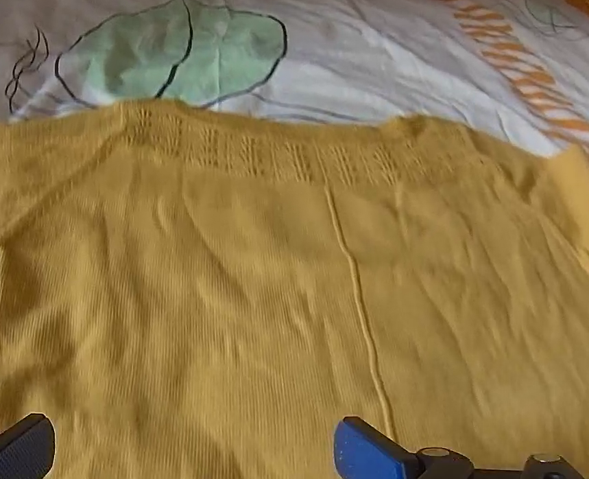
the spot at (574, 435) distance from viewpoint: 23.4 cm
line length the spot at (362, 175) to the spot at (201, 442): 22.0 cm
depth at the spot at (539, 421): 23.7 cm
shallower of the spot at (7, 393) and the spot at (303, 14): the spot at (7, 393)
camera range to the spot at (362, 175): 35.9 cm
